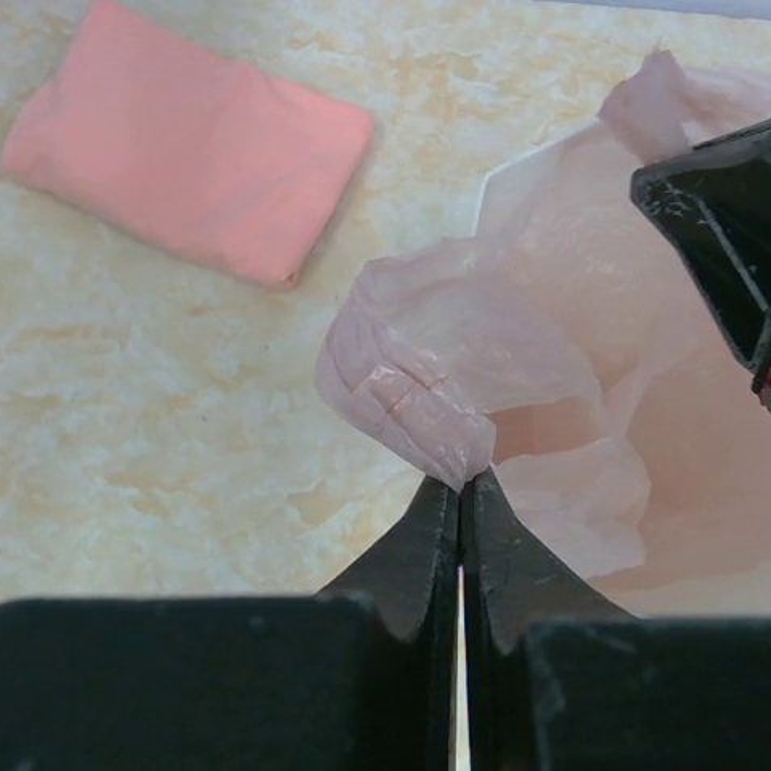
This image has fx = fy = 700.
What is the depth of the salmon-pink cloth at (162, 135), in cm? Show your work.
Physical size ~ 22.2 cm
Opposite edges: (46, 85), (335, 209)
Size in pixels = sqrt((335 - 46)**2 + (209 - 85)**2) = 314 px
Depth = focal length * physical size / size in pixels = 700 * 22.2 / 314 = 49.5 cm
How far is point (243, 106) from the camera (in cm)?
53.3
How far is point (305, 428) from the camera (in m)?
0.512
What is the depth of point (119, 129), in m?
0.503
